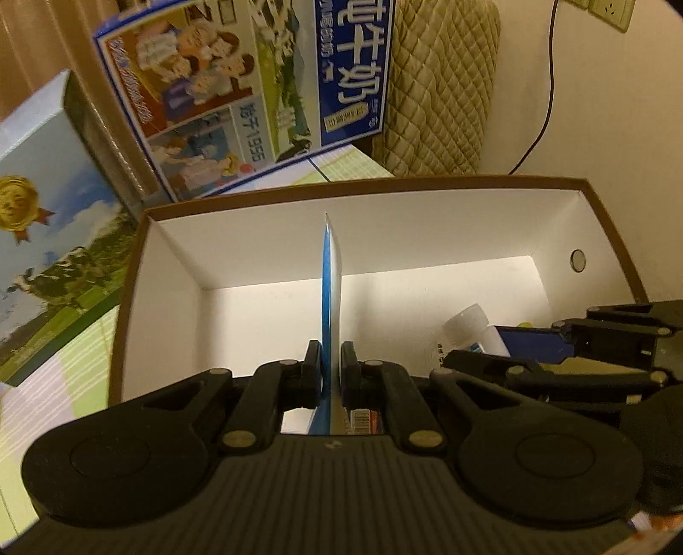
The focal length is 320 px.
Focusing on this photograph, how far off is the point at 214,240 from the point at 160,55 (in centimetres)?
16.5

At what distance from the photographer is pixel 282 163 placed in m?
0.355

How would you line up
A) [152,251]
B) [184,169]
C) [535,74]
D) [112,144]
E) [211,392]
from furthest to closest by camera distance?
[535,74]
[184,169]
[112,144]
[152,251]
[211,392]

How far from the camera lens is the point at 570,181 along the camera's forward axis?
196mm

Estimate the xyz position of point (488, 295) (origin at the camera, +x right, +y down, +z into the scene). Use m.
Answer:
(0.146, 0.023, 0.275)

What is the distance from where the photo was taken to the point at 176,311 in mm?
219

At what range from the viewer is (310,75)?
274mm

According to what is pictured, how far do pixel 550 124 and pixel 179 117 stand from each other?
0.708 m

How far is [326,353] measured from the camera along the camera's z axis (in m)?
0.130

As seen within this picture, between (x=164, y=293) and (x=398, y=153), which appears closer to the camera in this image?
(x=164, y=293)

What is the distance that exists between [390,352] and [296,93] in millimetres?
263

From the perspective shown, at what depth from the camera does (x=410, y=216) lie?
0.722 ft

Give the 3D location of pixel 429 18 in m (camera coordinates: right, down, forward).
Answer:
(0.144, -0.383, 0.351)

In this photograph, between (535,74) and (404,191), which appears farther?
(535,74)

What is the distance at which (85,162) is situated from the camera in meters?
0.162

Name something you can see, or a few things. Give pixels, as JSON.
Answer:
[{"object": "flat white-and-blue tube", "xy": [332, 273]}]

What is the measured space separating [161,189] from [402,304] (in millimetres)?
270

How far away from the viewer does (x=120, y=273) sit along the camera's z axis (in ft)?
0.830
